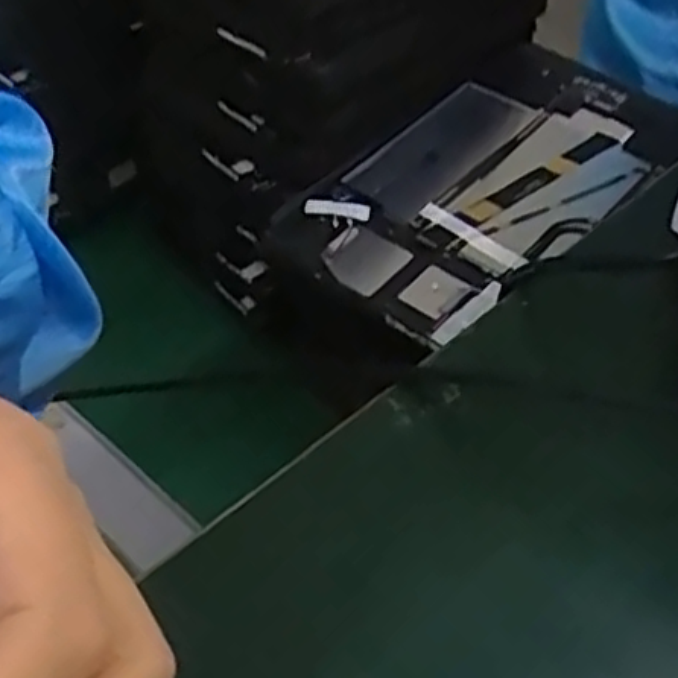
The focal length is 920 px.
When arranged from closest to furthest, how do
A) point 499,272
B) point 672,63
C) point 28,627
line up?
point 28,627 → point 499,272 → point 672,63

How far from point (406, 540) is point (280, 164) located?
0.262m

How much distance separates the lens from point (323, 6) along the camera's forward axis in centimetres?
47.0

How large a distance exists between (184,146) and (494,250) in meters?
0.241

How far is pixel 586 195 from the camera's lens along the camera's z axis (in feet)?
1.686

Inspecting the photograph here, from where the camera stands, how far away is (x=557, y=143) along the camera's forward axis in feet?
1.839

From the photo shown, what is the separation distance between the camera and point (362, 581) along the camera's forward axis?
0.402 m

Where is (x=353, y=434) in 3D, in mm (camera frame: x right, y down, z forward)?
(6, 41, 395)

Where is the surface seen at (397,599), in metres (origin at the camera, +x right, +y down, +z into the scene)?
(0.025, 0.113, 0.393)

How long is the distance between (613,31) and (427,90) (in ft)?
0.868

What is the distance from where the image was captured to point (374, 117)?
1.810 ft

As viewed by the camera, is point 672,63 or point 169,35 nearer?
point 169,35

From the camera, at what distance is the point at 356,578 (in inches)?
15.88

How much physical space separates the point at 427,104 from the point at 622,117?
0.117 metres

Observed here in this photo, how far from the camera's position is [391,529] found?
1.285ft

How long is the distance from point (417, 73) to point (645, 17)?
0.901 ft

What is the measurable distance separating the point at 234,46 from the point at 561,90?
0.204 m

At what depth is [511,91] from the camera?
1.898 ft

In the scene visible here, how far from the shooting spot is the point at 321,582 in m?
0.415

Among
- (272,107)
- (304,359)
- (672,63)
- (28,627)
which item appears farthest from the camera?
(672,63)

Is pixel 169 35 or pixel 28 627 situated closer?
pixel 28 627

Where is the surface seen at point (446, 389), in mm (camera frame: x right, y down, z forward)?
(40, 19, 343)

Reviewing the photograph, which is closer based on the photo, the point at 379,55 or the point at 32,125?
the point at 32,125
